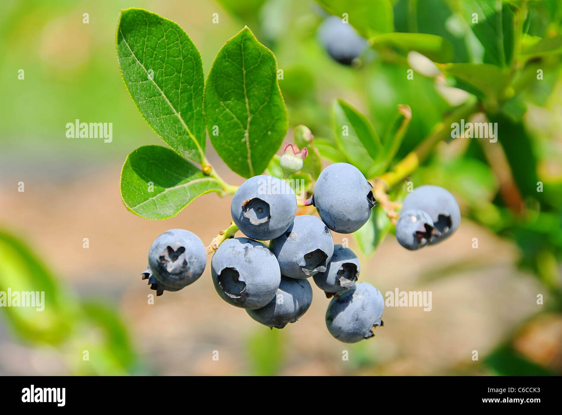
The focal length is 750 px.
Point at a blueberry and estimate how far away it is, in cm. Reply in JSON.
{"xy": [245, 273], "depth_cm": 14.7}
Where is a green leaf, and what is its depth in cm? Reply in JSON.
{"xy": [163, 78], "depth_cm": 15.9}
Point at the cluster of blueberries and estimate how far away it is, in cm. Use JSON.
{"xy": [293, 253], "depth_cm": 15.0}
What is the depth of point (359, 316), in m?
0.167
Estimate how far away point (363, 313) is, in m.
0.167
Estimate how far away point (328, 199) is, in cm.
15.3
